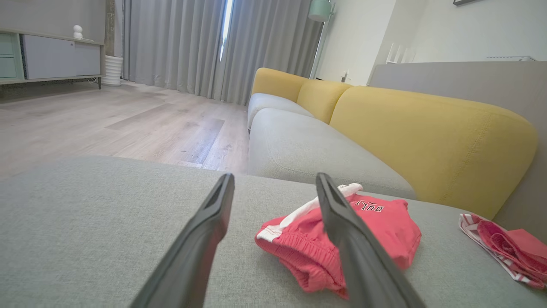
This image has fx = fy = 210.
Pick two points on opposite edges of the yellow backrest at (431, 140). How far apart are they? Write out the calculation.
Actual span ≈ 40.6 cm
Edge pixels: (416, 195), (443, 97)
Span in the image = √((443 - 416)² + (195 - 97)²) = 102 px
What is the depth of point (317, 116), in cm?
191.4
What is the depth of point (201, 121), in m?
2.061
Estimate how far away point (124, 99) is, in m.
2.170
